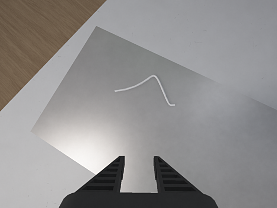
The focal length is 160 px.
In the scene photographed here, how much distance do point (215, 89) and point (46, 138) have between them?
45.1 centimetres

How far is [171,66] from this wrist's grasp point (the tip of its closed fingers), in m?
0.301

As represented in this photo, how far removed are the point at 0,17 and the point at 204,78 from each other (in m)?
1.648

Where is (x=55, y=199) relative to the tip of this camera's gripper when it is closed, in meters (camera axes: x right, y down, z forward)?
(-0.205, 0.171, 0.212)

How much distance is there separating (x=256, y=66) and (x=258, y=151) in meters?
0.204

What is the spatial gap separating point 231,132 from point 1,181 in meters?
0.590

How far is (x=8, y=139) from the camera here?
0.432 meters

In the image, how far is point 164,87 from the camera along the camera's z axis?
1.354 feet

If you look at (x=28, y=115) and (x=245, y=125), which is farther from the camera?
(x=28, y=115)

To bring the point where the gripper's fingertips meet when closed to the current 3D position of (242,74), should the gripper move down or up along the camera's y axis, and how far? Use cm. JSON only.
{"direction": "up", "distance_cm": 13.6}

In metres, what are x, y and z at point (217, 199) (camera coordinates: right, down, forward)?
(0.176, 0.212, 0.357)

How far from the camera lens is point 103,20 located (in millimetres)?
465

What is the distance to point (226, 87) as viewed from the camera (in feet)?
1.301

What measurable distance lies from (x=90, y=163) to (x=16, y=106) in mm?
266

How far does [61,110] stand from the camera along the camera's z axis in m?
0.431

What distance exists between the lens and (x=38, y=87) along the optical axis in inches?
17.70

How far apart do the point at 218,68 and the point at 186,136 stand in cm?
19.2

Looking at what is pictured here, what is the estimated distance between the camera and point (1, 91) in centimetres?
115.4

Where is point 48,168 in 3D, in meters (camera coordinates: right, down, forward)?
(-0.229, 0.164, 0.408)

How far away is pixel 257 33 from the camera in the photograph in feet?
1.353

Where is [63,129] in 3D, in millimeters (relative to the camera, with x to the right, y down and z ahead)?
(-197, 66, 421)

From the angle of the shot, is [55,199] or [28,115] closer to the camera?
[55,199]

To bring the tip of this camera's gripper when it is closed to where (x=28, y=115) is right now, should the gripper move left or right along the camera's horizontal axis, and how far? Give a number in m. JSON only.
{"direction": "left", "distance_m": 0.300}

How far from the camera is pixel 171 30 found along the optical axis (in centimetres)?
43.8
